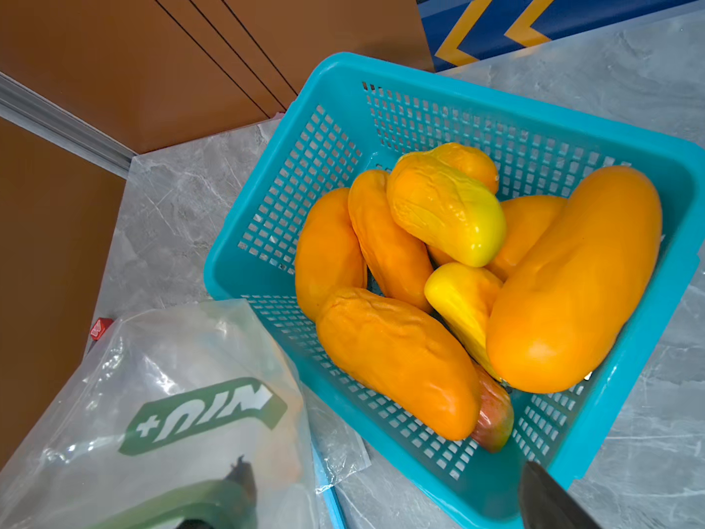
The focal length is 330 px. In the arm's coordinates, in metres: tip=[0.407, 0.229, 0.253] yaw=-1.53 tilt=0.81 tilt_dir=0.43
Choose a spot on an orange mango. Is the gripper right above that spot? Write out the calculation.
Orange mango: at (396, 360)
Spot straight below the gripper: (470, 426)
Gap right in the image ≈ -0.049 m
Gap up in the image ≈ 0.042 m
Image right, in the arm's axes = (cos(yaw), sin(yaw)) = (cos(-1.53), sin(-1.53)) = (0.041, -0.999)
Image up, in the arm's axes = (-sin(yaw), cos(yaw)) = (0.999, 0.041)
Move = gap right × image right + gap up × image up = -0.049 × (0.041, -0.999) + 0.042 × (0.999, 0.041) = (0.040, 0.051) m
Goal = tip + move = (0.407, 0.229) + (0.040, 0.051) = (0.447, 0.280) m
Length of the move = √(0.040² + 0.051²) = 0.065 m
Lined up (within 0.02 m)? 0.065 ≥ 0.02, so no
